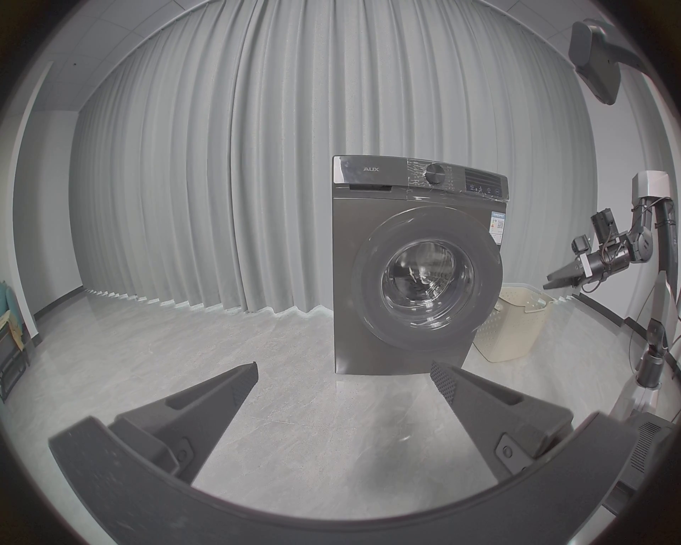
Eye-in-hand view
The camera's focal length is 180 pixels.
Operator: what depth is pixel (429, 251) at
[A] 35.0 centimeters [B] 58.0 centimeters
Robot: [B] 58.0 centimeters
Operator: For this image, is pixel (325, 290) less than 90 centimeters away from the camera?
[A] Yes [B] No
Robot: [B] No
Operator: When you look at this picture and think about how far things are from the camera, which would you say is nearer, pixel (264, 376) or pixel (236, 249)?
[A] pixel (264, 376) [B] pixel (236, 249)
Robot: [A] pixel (264, 376)
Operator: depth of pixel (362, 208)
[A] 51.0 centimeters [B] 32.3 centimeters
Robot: [A] 51.0 centimeters
